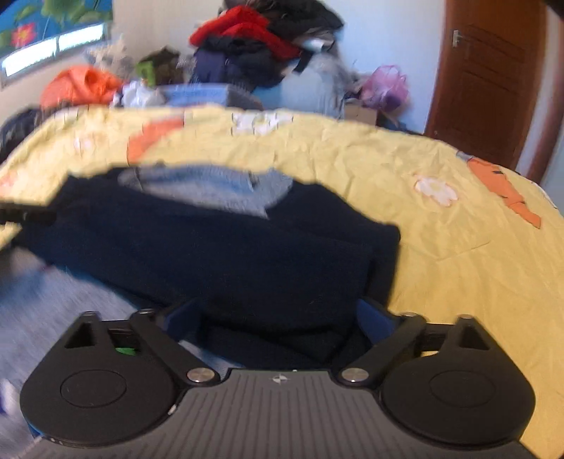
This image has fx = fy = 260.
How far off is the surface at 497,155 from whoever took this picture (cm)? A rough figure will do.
About 149cm from the camera.
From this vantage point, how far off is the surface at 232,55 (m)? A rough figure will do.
It's 1.18m away.
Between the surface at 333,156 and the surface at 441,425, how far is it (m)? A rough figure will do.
I get 0.33m.
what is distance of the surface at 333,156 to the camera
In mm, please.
I'd estimate 329mm.
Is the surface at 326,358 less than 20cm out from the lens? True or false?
true
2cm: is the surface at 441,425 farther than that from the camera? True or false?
true
